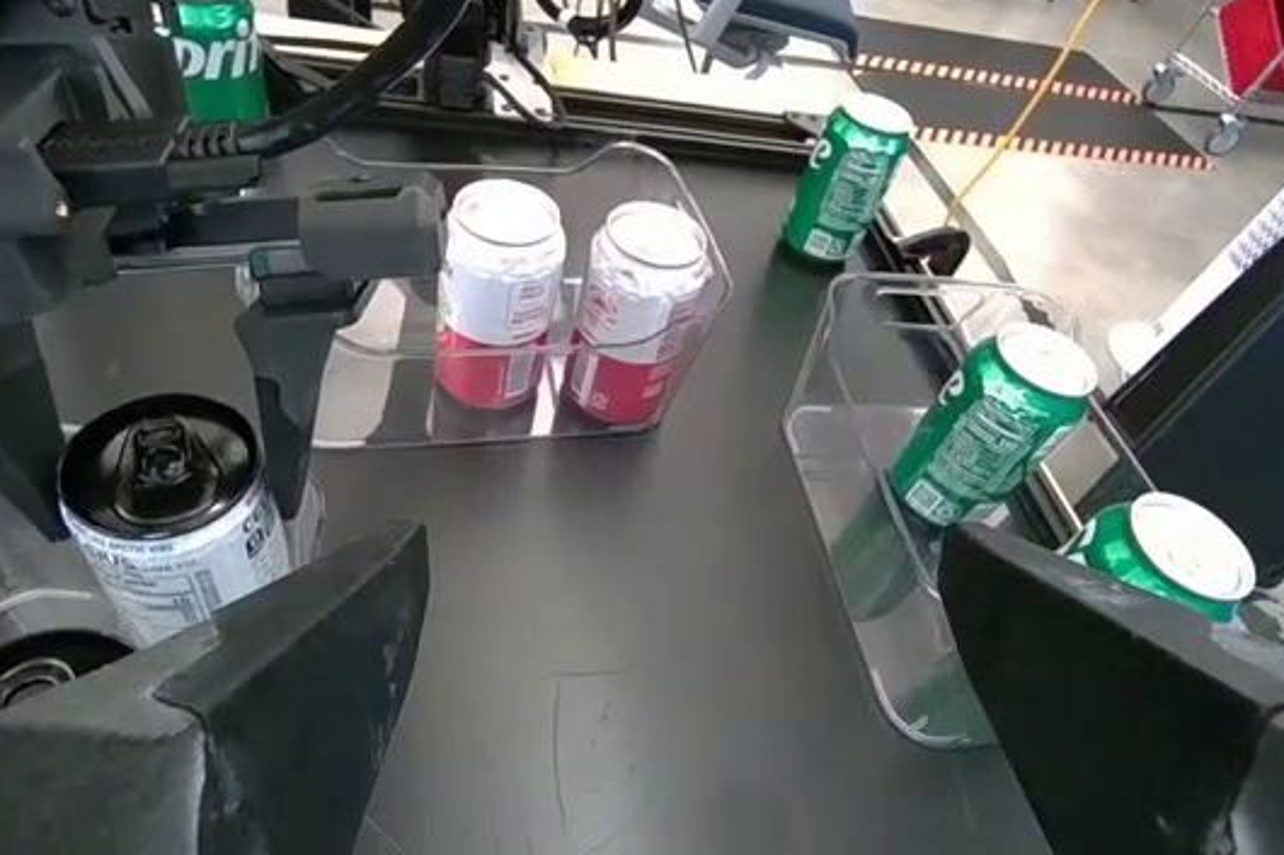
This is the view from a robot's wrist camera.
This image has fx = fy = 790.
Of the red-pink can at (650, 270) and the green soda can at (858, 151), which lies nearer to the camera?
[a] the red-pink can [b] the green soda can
a
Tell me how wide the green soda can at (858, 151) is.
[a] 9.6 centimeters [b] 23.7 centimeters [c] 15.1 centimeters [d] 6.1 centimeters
d
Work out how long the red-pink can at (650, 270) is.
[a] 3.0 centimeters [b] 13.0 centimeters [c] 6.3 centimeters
b
